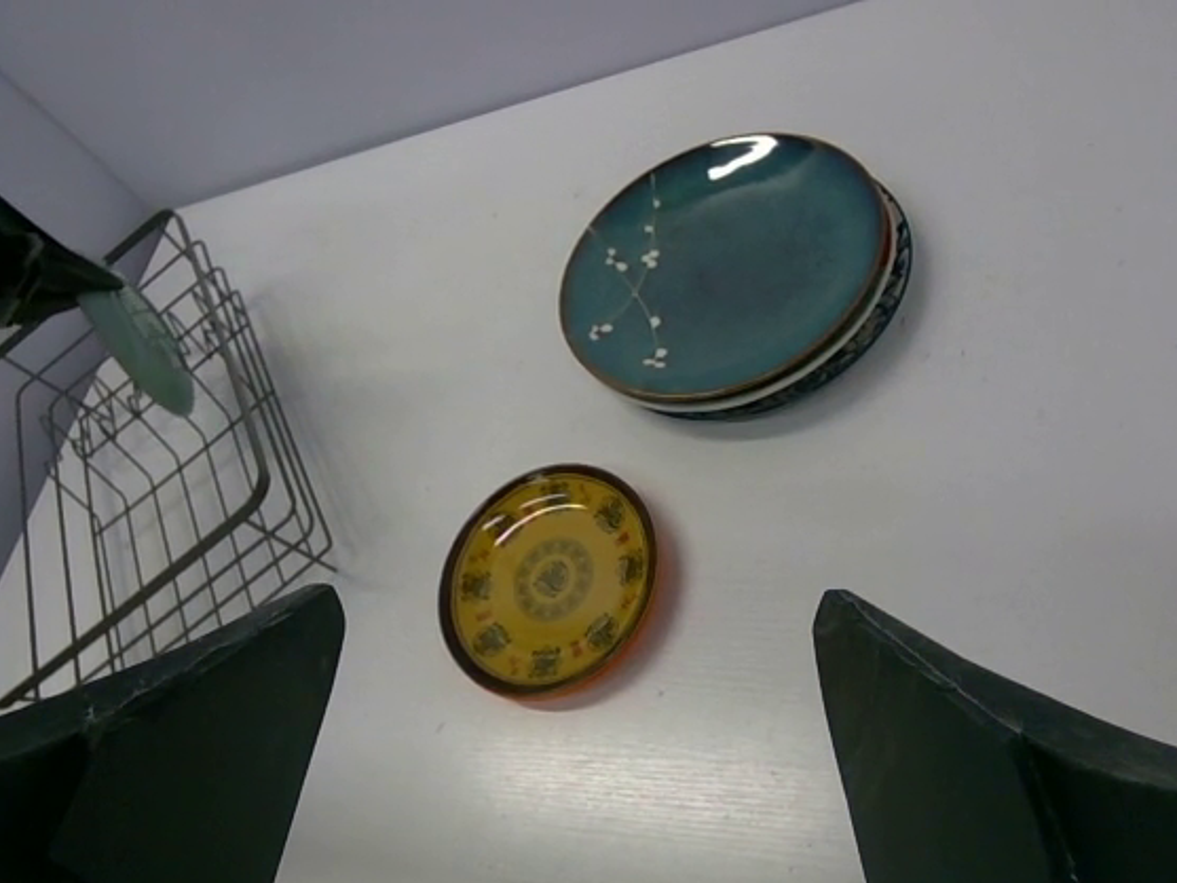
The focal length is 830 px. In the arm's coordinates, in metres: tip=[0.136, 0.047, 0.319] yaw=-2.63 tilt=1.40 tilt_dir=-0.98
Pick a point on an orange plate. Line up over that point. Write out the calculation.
Orange plate: at (550, 581)
Where the gripper would land: (872, 827)
Offset right in the image ≈ -0.173 m
Offset up in the image ≈ 0.155 m
Image right, in the arm's axes = (cos(yaw), sin(yaw)) = (cos(-2.63), sin(-2.63)) = (-0.872, -0.490)
Image up, in the arm's axes = (-sin(yaw), cos(yaw)) = (0.490, -0.872)
Move = offset right × image right + offset up × image up = -0.173 × (-0.872, -0.490) + 0.155 × (0.490, -0.872) = (0.227, -0.050) m
New position = tip + move = (0.136, 0.047) + (0.227, -0.050) = (0.363, -0.003) m
Length of the move = √(0.227² + (-0.050)²) = 0.232 m
Lined up before the move (within 0.02 m)? 0.232 ≥ 0.02, so no
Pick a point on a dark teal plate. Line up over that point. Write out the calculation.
Dark teal plate: at (725, 262)
Where the gripper would land: (872, 827)
Offset right in the image ≈ -0.038 m
Offset up in the image ≈ 0.353 m
Image right, in the arm's axes = (cos(yaw), sin(yaw)) = (cos(-2.63), sin(-2.63)) = (-0.872, -0.490)
Image up, in the arm's axes = (-sin(yaw), cos(yaw)) = (0.490, -0.872)
Move = offset right × image right + offset up × image up = -0.038 × (-0.872, -0.490) + 0.353 × (0.490, -0.872) = (0.206, -0.289) m
New position = tip + move = (0.136, 0.047) + (0.206, -0.289) = (0.342, -0.242) m
Length of the move = √(0.206² + (-0.289)²) = 0.355 m
Lined up before the move (within 0.02 m)? 0.355 ≥ 0.02, so no
